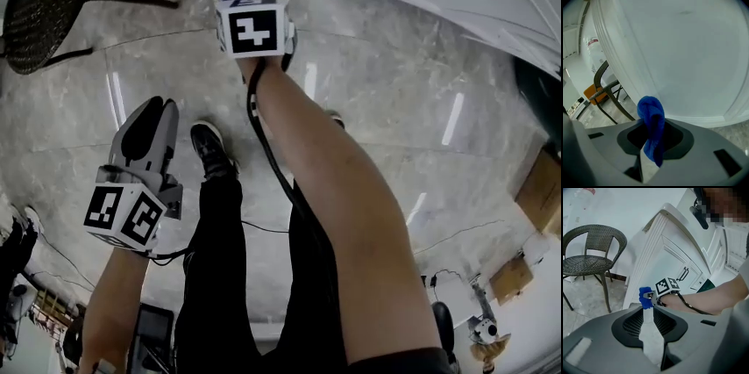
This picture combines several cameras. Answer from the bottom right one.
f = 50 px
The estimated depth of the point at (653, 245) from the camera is 0.227 metres.
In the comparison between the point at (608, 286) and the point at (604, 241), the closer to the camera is the point at (604, 241).
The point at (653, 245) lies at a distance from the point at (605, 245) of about 0.546 metres.
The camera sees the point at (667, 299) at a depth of 0.205 metres.
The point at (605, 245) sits 0.351 metres from the camera.
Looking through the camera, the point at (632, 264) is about 0.697 metres away.
